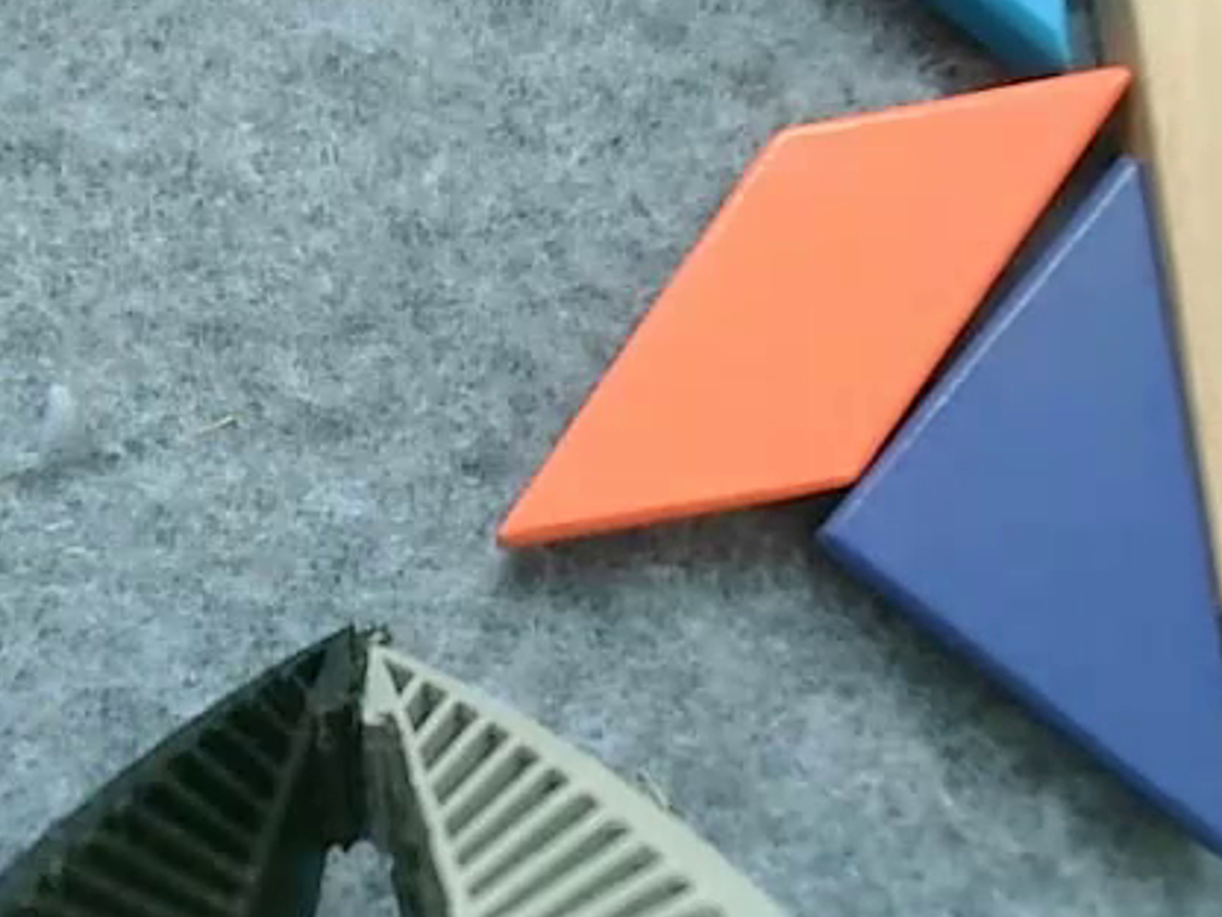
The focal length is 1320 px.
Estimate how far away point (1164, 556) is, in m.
0.12
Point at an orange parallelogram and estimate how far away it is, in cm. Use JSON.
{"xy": [821, 301], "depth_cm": 12.5}
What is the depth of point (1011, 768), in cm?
12.8
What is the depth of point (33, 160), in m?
0.15
